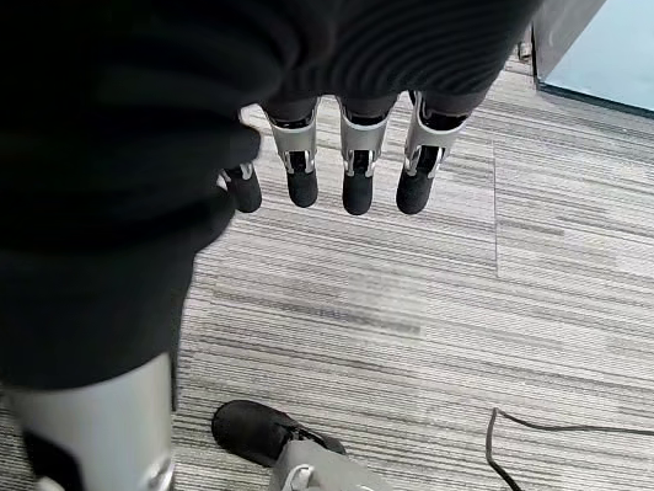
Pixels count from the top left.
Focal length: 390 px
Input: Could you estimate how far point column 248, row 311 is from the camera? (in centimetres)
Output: approx. 56.5 cm
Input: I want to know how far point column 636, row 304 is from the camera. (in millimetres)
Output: approx. 652 mm
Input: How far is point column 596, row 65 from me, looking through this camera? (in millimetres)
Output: approx. 777 mm
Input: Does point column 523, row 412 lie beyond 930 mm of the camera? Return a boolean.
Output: false
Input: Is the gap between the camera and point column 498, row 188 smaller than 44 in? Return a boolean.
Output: true
